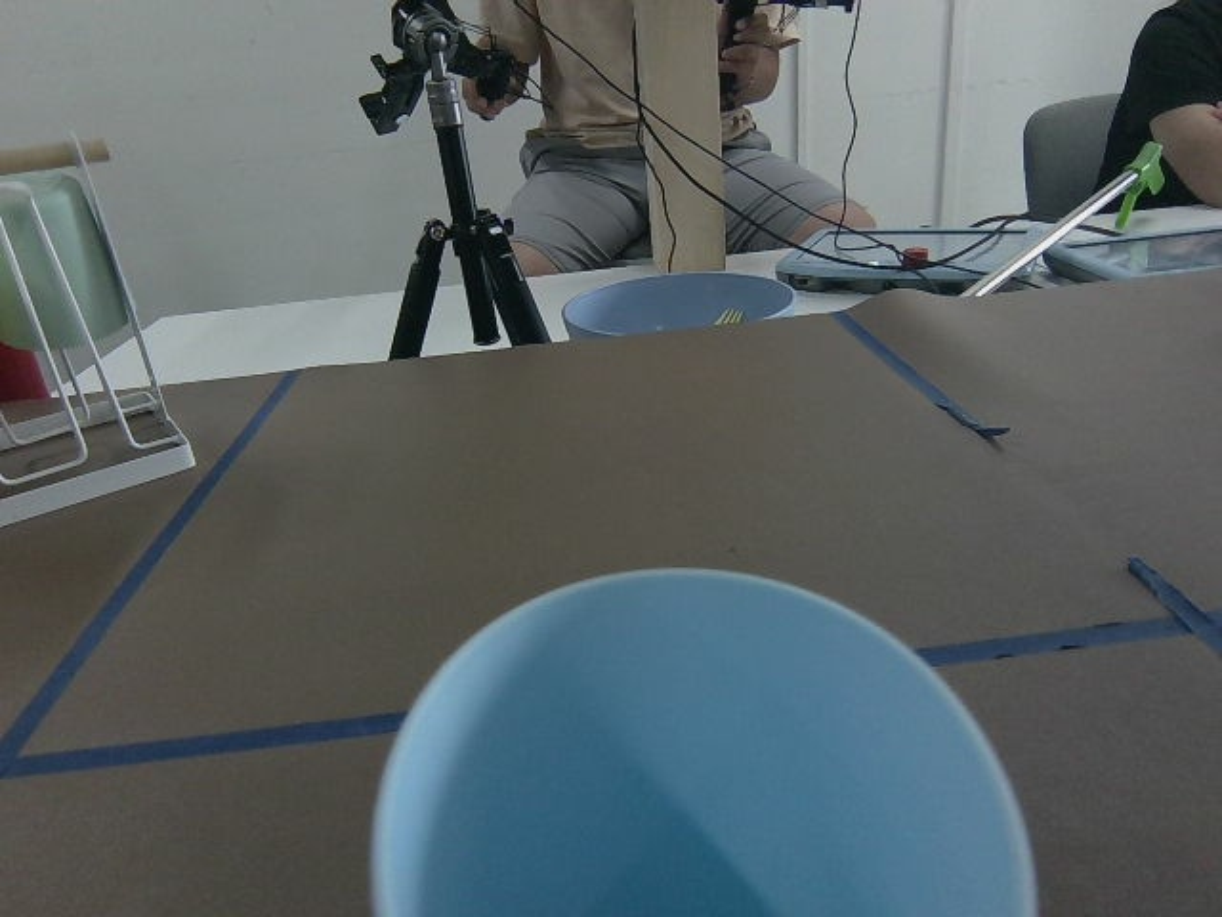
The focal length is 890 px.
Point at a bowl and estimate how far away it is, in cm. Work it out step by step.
Position in the image: (669, 300)
Endpoints: (562, 314), (791, 288)
Apparent size = √((791 - 562)² + (314 - 288)²) = 230 px
Actual size ≈ 19.9 cm
Depth = focal length · actual size / apparent size = 890 · 19.9 / 230 = 77.0 cm
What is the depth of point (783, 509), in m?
0.40
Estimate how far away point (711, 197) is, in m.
1.19
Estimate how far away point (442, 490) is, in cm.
44.5
